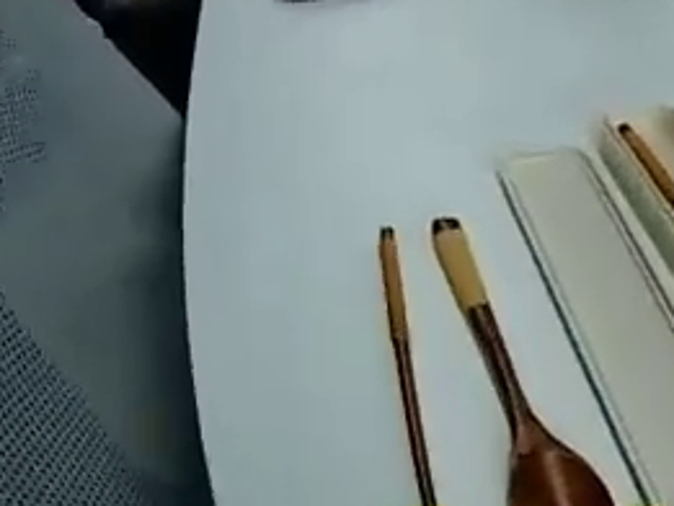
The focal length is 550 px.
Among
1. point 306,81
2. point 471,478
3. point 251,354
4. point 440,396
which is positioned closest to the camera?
point 471,478

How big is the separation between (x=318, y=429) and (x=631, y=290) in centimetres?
16.4

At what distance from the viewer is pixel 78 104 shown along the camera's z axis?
0.926 ft

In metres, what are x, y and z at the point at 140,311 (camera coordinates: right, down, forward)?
(-0.106, 0.029, 0.277)

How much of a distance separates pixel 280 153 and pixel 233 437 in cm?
17.2

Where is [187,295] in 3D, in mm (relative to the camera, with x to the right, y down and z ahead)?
(-81, 21, 284)

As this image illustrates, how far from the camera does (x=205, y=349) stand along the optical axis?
264mm

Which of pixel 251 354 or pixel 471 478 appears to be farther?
pixel 251 354

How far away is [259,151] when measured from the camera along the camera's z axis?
0.338 metres

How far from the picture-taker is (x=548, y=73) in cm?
34.7

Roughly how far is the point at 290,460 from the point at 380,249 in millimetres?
114

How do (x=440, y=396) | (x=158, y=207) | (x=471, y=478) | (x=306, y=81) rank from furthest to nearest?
1. (x=306, y=81)
2. (x=158, y=207)
3. (x=440, y=396)
4. (x=471, y=478)

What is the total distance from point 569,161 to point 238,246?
0.636 feet

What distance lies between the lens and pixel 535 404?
0.718 ft

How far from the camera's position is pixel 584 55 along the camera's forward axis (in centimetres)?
35.6

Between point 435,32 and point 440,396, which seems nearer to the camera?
point 440,396

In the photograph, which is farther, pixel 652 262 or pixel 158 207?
pixel 158 207

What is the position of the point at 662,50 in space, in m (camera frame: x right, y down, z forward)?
(0.243, -0.167, 0.353)

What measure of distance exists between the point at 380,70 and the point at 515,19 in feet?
0.413

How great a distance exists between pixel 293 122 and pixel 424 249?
0.133 meters

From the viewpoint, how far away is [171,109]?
0.372 m

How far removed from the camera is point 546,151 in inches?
11.91

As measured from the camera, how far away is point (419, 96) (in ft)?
1.137
